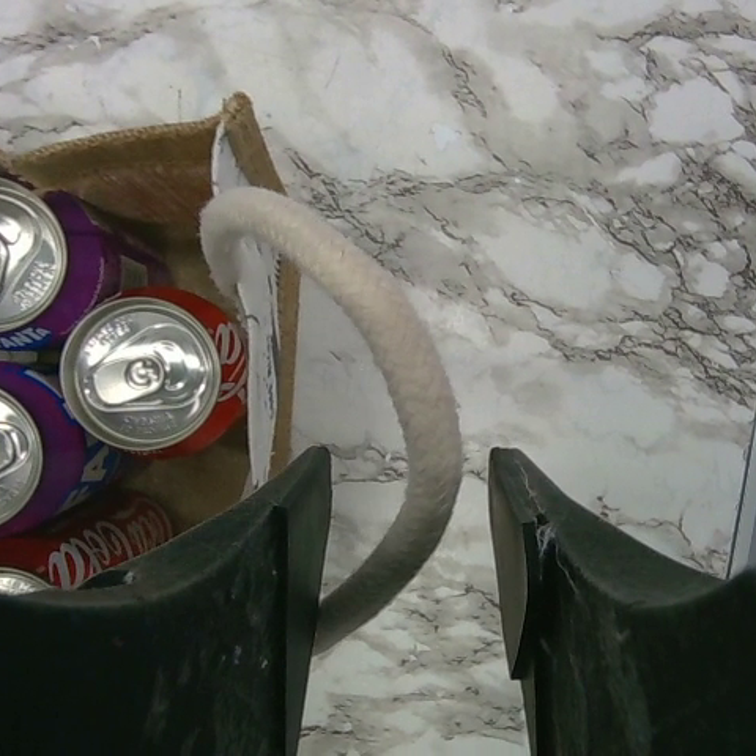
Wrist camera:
- Tell me how far into the scene the purple Fanta can @ (14, 460) sits, measured from the camera.
A) 7.7 centimeters
B) 21.2 centimeters
C) 4.7 centimeters
D) 12.8 centimeters
- B
- Tell me how far into the scene the red can @ (155, 363) sits, measured from the camera.
A) 10.2 centimeters
B) 21.7 centimeters
- B
- Give the horizontal offset in the image from the fingertips to the purple Fanta can @ (14, 460).
A) left 13.9 centimeters
B) right 13.9 centimeters
- A
- so is the red can @ (155, 363) left of the tool tip or what
A) Yes
B) No
- A
